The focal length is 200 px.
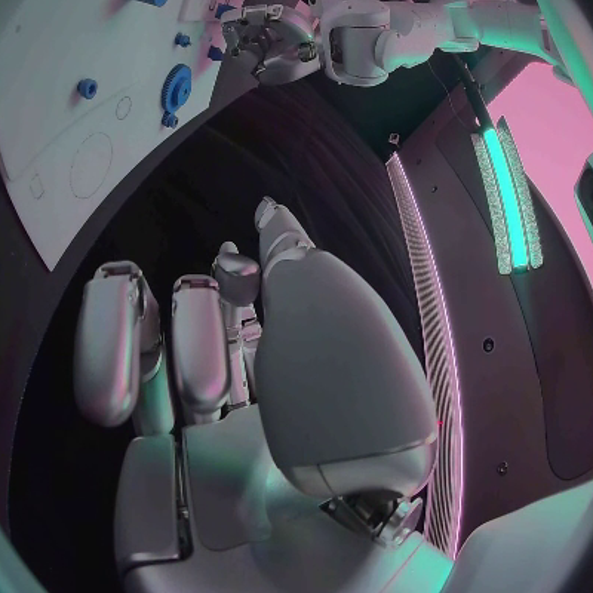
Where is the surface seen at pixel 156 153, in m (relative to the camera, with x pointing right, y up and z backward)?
(-0.242, 0.199, -0.259)

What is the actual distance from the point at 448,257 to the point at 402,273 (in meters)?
0.514

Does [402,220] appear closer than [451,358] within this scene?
No

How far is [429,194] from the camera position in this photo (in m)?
1.869

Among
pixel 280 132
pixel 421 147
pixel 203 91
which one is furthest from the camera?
pixel 421 147

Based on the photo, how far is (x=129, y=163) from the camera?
0.196 metres

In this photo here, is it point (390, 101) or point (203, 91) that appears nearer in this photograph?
point (203, 91)

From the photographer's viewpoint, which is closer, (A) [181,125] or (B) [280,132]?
(A) [181,125]

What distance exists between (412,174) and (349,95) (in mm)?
1301

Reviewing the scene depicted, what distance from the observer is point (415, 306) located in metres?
1.410

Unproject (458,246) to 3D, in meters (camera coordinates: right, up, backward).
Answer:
(1.400, 0.321, -1.384)

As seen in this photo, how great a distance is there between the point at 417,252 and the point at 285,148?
1.479 meters

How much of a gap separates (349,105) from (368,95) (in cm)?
32.2

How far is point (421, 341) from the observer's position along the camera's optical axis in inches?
51.95

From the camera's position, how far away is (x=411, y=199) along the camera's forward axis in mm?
2100

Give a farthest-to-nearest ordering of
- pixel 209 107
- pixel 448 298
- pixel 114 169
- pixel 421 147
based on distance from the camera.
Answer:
pixel 421 147, pixel 448 298, pixel 209 107, pixel 114 169

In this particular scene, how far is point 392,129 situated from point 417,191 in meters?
1.194

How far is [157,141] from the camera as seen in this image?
23.7 cm

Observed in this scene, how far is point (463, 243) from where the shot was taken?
1347 mm

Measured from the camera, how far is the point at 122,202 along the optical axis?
230 millimetres

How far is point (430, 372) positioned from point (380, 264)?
717 mm

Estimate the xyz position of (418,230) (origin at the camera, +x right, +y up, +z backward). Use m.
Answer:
(1.275, 0.531, -1.823)

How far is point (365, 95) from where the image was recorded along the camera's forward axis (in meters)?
2.270
